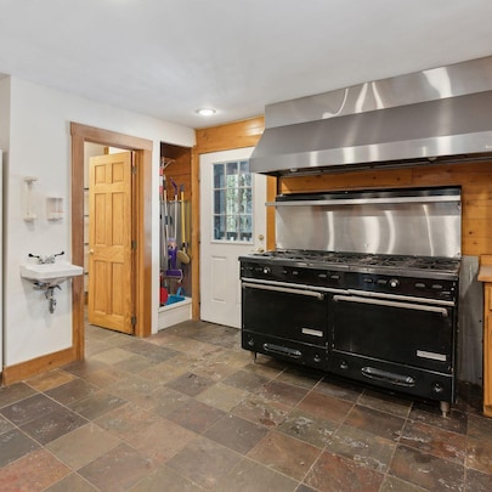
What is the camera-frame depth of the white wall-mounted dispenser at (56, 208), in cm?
314.1
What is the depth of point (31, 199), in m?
2.996
